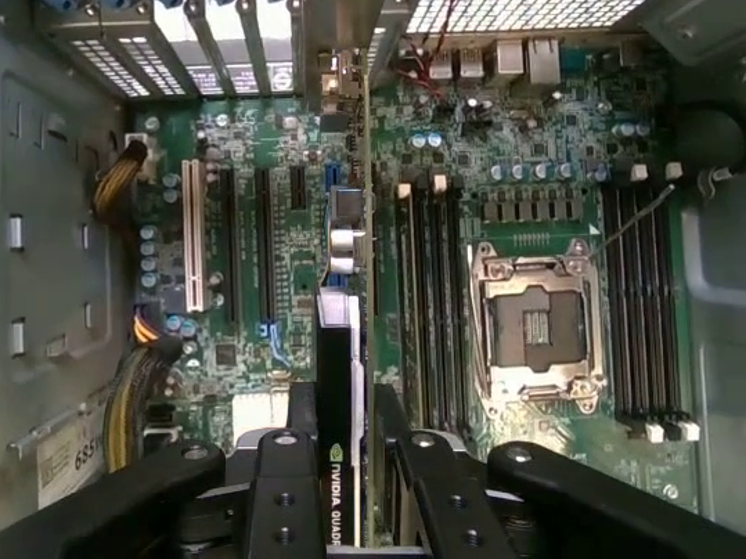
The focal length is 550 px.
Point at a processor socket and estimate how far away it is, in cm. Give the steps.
Position in the image: (534, 303)
Opposite edges: (533, 257), (542, 398)
Size in the image = sqrt((542 - 533)^2 + (398 - 257)^2) = 141 px
Actual size: about 8.1 cm
Distance from the camera = focal length * actual size / size in the image = 550 * 8.1 / 141 = 31.6 cm
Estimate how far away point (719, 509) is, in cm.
30.3
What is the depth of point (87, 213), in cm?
26.8
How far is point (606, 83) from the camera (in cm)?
32.4
